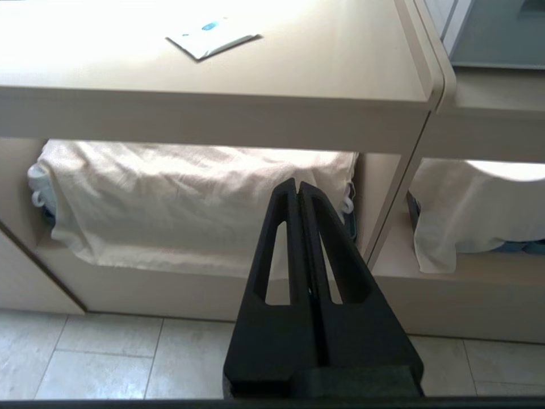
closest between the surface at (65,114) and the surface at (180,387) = surface at (65,114)
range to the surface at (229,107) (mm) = 512
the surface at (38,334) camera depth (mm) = 1178
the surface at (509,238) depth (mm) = 855
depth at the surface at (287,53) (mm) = 558
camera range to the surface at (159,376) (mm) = 1109
